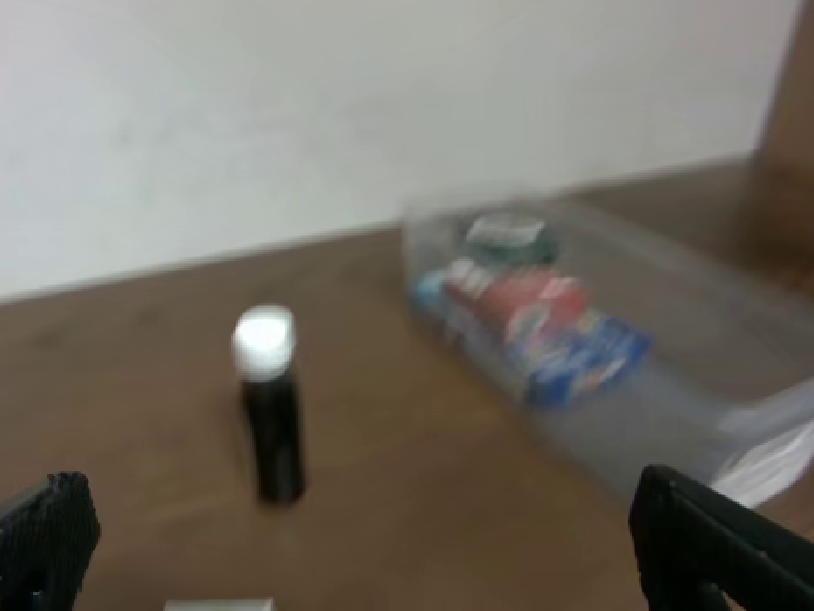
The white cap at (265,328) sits 21.3cm from the gripper's fingertips.
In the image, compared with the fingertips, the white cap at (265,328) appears higher.
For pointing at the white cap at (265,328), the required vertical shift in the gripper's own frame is down.
